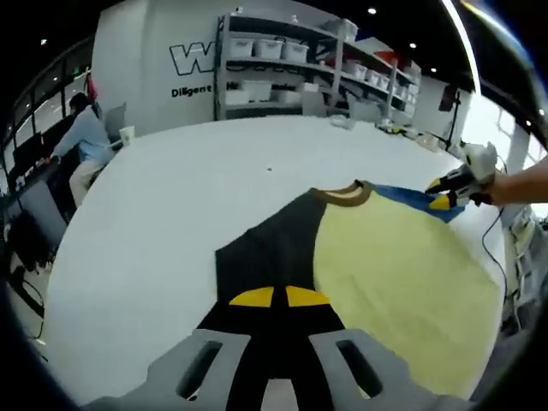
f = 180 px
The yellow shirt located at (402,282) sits 177 mm from the camera.
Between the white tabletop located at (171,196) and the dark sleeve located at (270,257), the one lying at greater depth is the white tabletop.
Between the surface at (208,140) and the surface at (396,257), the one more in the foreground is the surface at (396,257).
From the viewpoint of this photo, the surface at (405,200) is 323 mm away.
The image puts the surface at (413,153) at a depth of 707 mm.
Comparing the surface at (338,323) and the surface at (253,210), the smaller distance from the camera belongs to the surface at (338,323).
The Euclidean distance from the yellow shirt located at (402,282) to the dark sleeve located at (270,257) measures 176 mm.
